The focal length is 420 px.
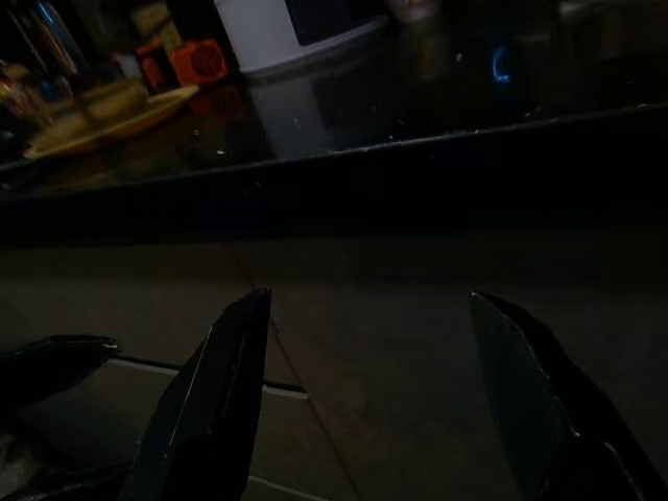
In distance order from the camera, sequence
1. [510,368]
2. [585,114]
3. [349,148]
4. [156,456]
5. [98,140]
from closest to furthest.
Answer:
[156,456] → [510,368] → [585,114] → [349,148] → [98,140]

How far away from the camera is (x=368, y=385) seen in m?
0.401

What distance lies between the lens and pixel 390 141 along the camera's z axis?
0.759 feet

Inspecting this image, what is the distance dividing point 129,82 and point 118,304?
10.18 inches

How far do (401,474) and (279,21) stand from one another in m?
0.573

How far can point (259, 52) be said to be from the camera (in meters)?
0.590

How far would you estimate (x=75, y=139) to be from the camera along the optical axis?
1.616 feet

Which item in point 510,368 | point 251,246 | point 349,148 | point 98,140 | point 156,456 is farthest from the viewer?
point 98,140

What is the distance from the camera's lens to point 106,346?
20.7 cm

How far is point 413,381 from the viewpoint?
37.5 cm

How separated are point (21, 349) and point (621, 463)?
0.718 feet

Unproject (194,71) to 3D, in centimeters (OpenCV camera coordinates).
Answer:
(-23.5, -28.6, 71.6)

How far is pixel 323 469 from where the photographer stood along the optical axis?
540 millimetres

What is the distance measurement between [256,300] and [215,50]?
0.714 m

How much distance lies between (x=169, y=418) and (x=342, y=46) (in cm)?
62.2

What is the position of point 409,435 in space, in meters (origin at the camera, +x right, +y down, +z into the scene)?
(0.074, 0.192, 0.423)

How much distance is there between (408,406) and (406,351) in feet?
0.245

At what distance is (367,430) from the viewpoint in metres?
0.446

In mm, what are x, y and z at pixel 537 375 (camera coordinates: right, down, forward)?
(37, 24, 78)

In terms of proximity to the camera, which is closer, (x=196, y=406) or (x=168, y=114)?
(x=196, y=406)

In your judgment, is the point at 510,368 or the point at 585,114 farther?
the point at 585,114

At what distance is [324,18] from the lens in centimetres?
57.1

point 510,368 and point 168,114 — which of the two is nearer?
point 510,368
